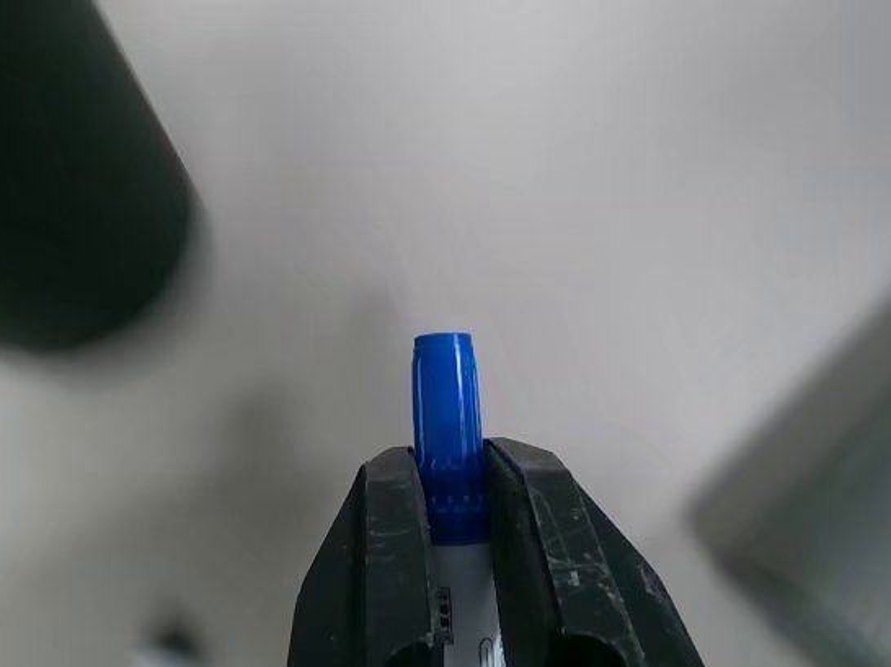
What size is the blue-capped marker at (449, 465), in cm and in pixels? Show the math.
True size: about 3.4 cm
Edge pixels: (440, 333), (455, 544)
Size in pixels = sqrt((455 - 440)^2 + (544 - 333)^2) = 212 px
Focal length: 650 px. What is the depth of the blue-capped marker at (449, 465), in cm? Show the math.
Distance from the camera = focal length * true size / size in pixels = 650 * 3.4 / 212 = 10.4 cm
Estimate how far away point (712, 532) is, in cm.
14.7
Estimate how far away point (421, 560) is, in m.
0.070
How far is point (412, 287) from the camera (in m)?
0.161
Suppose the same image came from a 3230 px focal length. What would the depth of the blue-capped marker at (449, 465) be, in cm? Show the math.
Distance from the camera = focal length * true size / size in pixels = 3230 * 3.4 / 212 = 51.8 cm
